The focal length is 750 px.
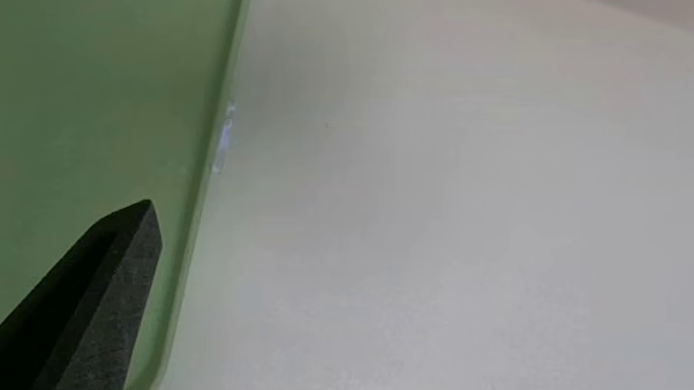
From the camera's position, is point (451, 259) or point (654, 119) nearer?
point (451, 259)

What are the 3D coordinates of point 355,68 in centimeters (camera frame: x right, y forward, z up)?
(0.4, 32.0, 5.2)

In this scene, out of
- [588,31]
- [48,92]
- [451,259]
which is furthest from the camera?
[588,31]

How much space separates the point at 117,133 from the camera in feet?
0.984

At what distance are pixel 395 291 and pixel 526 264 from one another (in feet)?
0.197

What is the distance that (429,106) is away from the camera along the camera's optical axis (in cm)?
32.4

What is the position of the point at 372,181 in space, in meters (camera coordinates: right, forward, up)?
(0.011, 0.317, 0.005)

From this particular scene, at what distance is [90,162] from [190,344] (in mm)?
81

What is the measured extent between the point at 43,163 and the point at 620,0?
259 millimetres

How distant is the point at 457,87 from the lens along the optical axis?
327mm

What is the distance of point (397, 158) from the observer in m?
0.320

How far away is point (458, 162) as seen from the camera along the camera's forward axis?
32.4 centimetres

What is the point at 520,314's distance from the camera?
0.323m

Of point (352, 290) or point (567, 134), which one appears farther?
point (567, 134)

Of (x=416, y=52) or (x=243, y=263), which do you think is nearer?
(x=243, y=263)

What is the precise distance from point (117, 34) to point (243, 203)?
82 mm

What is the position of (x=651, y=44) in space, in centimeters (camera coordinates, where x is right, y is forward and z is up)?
(14.1, 34.6, 6.9)

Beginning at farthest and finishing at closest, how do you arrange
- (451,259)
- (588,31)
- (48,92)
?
(588,31) → (451,259) → (48,92)

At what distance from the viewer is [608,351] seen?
12.94 inches

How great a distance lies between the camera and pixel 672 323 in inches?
13.20

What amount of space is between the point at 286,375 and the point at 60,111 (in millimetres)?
137

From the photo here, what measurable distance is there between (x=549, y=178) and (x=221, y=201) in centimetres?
14.3

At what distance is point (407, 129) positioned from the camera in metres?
0.322
